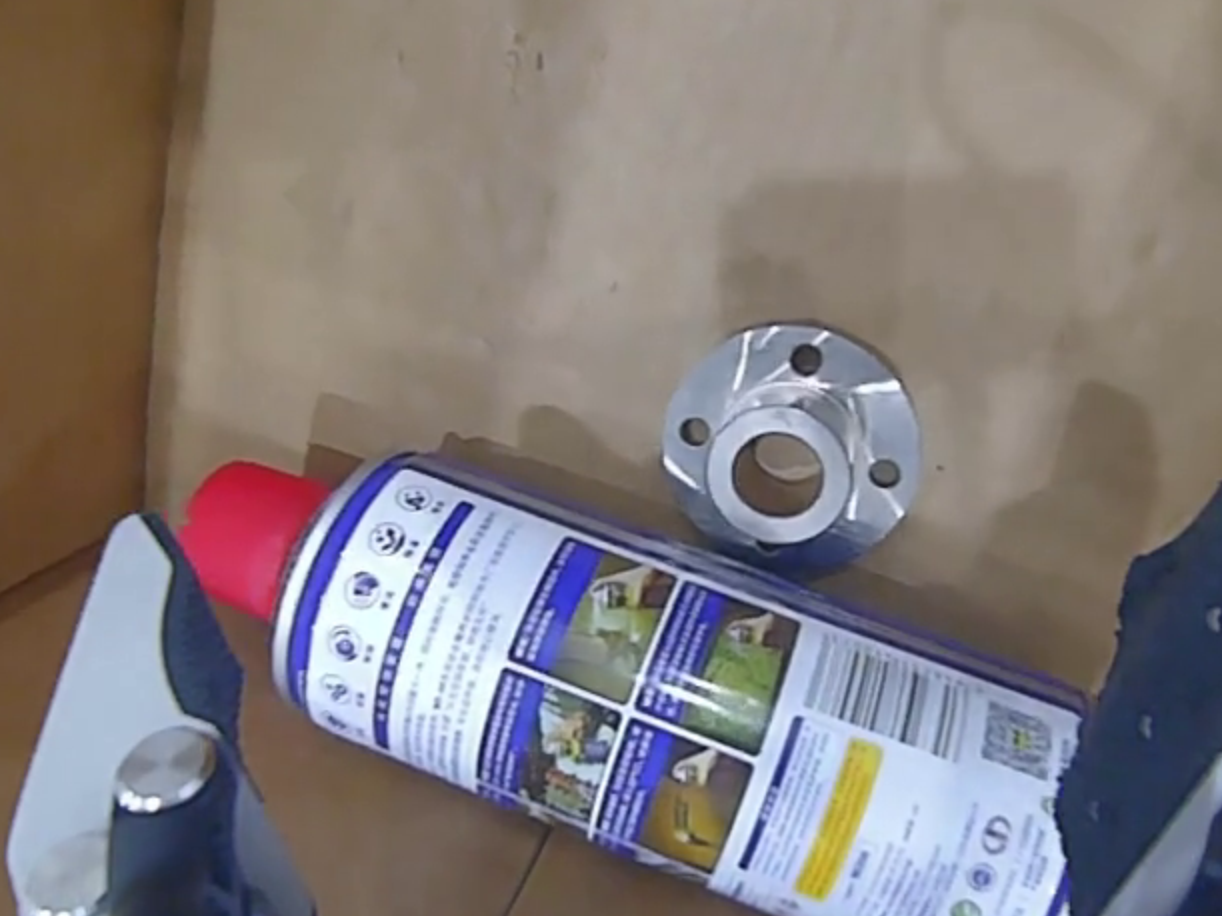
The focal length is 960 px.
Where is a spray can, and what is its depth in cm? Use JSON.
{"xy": [725, 727], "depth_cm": 17.3}
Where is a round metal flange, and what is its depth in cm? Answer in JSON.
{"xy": [841, 477], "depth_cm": 19.2}
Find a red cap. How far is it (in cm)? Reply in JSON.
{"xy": [245, 521], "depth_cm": 20.3}
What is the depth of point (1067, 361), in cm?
19.5
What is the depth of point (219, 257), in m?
0.232
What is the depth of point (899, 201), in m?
0.193
